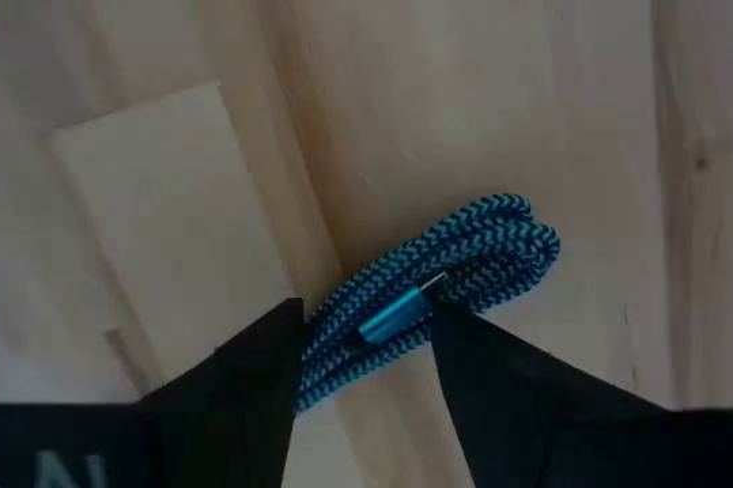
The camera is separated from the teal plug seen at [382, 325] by 10.0 centimetres.
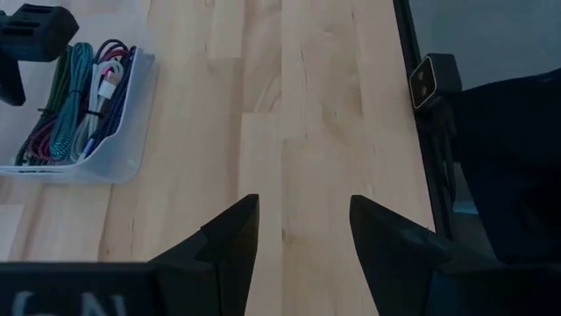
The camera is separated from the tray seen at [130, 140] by 32.2 centimetres.
